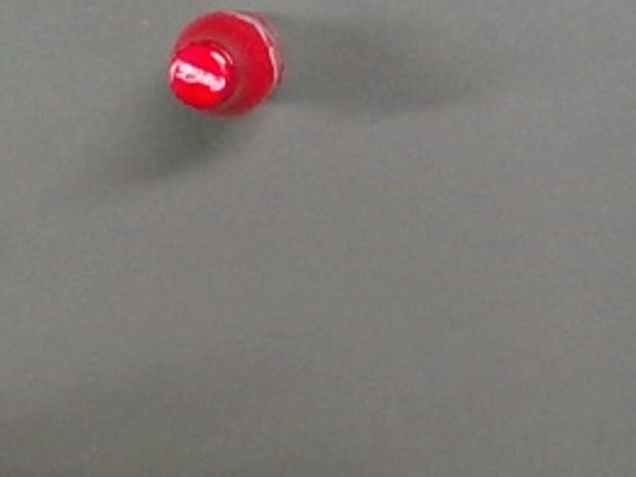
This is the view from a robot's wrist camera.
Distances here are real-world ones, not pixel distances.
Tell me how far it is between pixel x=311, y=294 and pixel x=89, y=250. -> 14.2cm
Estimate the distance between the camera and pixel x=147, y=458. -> 62.4cm
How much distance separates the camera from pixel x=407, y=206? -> 58.7cm
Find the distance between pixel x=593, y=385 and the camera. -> 60.9cm
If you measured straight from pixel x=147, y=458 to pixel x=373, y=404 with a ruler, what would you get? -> 15.3cm
